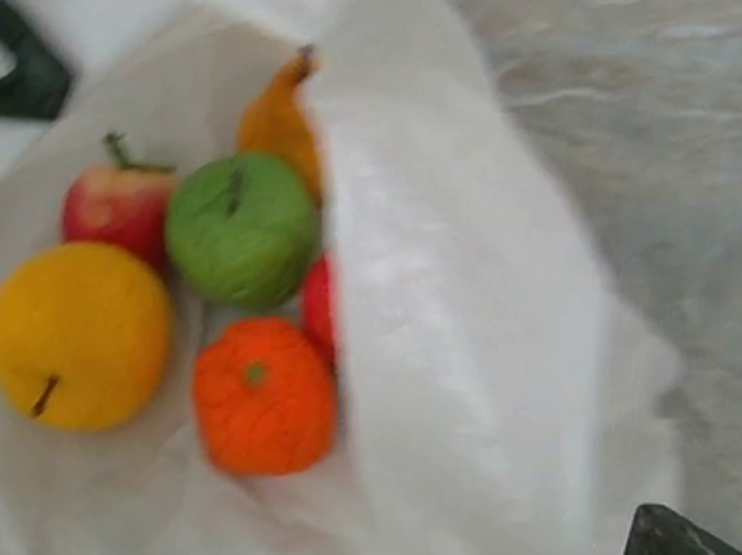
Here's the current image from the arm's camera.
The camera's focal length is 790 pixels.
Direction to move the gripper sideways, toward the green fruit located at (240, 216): left.
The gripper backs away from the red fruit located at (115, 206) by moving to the right.
